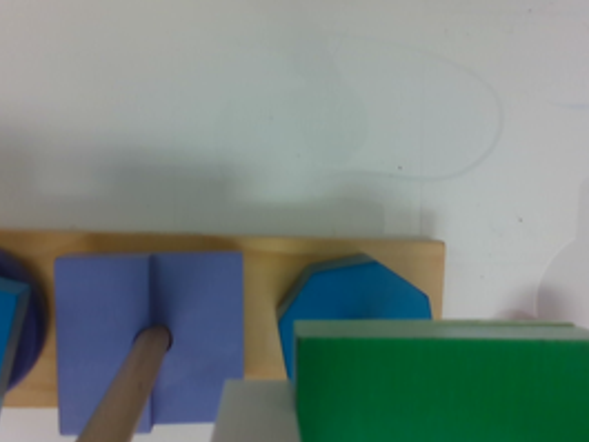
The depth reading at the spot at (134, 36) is 335mm.
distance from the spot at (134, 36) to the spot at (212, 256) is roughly 120mm
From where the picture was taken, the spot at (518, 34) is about 347mm away.
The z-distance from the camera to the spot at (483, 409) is 106mm.
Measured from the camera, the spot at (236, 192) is 344mm away.
